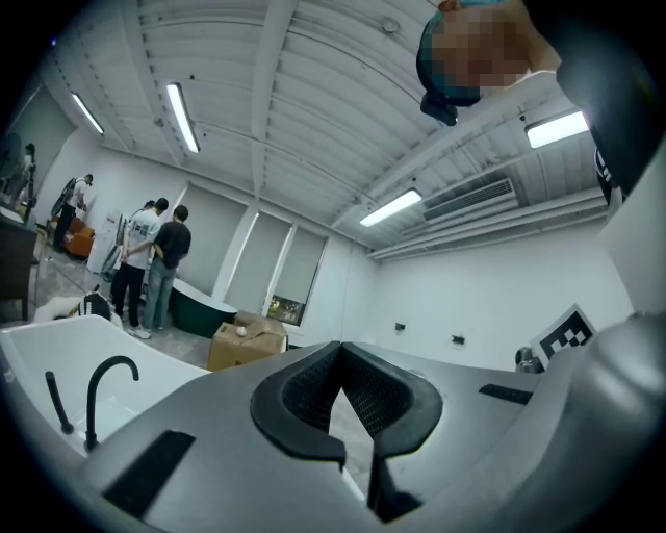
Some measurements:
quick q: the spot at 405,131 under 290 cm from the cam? Yes
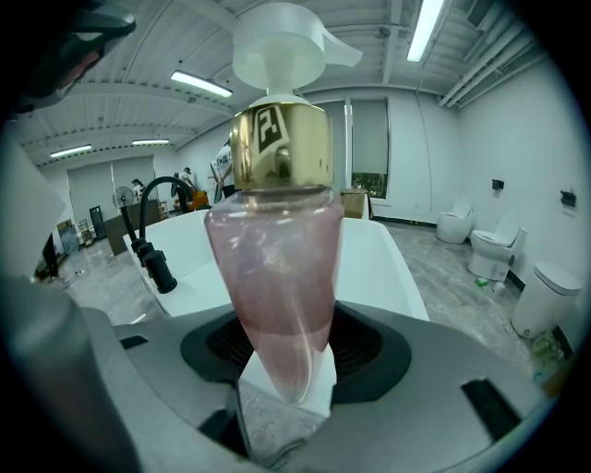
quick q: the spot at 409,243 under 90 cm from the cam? No
